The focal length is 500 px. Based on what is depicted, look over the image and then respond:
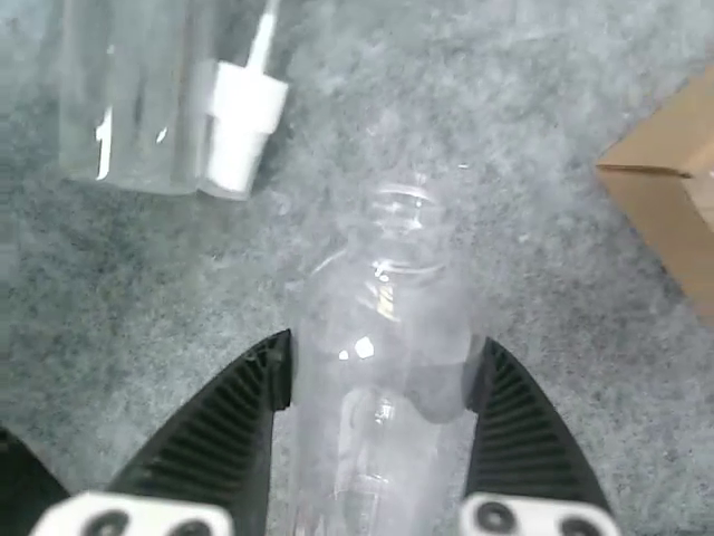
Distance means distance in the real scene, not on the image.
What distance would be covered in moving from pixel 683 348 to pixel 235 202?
190 millimetres

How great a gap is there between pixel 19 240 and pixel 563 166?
20.3cm

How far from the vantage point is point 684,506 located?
22.7cm

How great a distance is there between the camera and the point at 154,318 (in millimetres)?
195

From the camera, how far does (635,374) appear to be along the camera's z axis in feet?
0.692

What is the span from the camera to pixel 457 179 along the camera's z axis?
0.189 meters

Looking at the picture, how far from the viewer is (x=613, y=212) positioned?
0.641 ft

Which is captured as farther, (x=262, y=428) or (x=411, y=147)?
(x=411, y=147)

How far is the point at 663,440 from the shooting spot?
0.219 m

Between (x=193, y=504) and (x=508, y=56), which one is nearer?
(x=193, y=504)

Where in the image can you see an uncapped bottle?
[391,280]

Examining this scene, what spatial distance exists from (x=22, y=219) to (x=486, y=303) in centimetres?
17.6

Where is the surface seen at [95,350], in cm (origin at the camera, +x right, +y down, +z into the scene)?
(-10.6, 3.1, 19.6)

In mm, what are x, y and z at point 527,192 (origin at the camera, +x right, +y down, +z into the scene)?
(61, -29, 191)

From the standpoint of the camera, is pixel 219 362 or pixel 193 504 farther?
pixel 219 362

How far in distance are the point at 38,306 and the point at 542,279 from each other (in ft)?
0.637

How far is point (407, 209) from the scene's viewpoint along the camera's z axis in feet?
0.621

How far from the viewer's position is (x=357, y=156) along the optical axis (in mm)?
184
